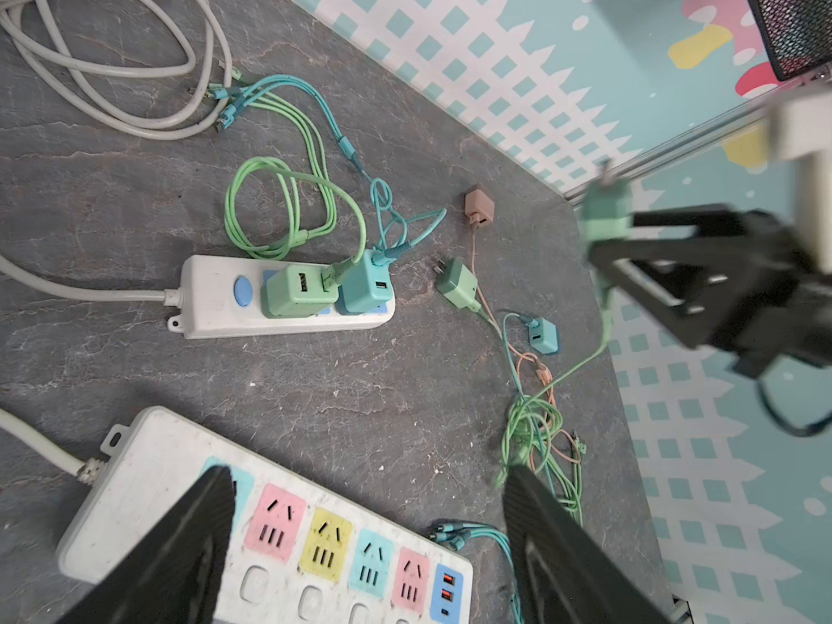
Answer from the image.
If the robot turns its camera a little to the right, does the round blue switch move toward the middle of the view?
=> no
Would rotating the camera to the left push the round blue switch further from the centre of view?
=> no
